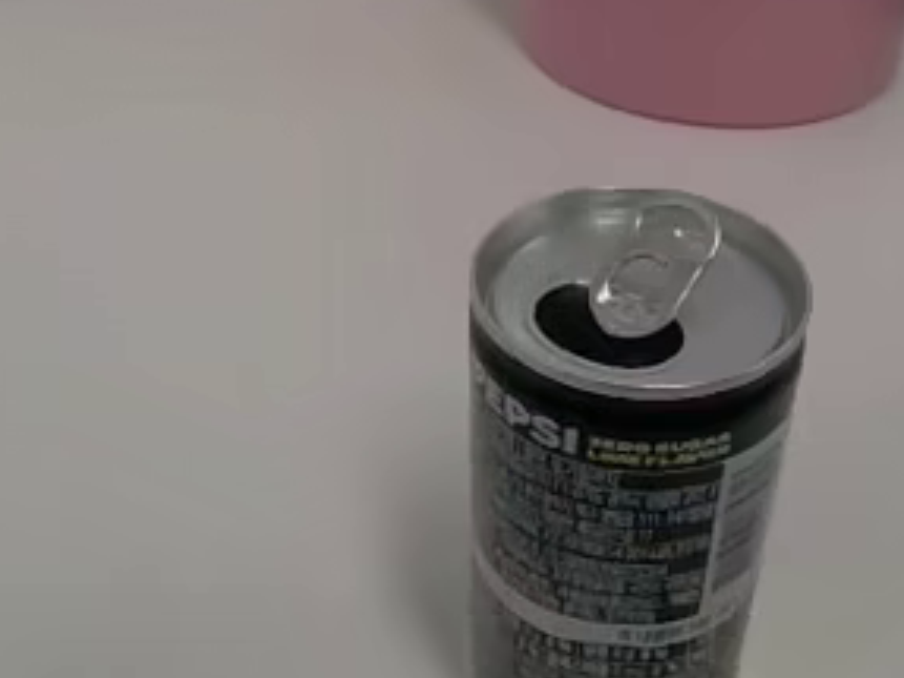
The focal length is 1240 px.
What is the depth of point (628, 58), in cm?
43.5
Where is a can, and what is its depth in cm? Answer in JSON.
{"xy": [631, 402], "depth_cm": 17.3}
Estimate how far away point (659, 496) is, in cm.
18.4
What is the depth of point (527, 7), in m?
0.473
